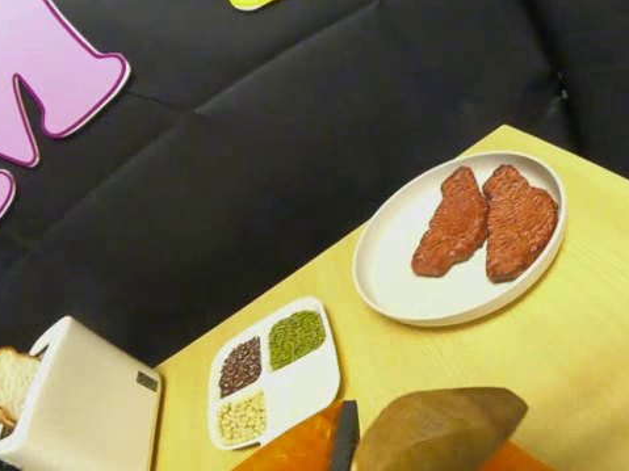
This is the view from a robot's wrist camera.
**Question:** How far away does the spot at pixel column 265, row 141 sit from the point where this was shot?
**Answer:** 55.3 cm

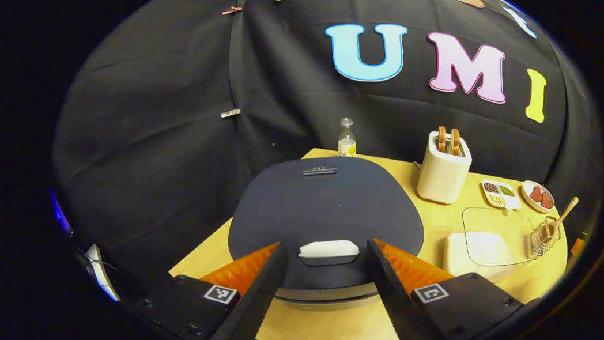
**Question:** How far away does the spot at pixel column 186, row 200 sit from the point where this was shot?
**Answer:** 68.0 cm

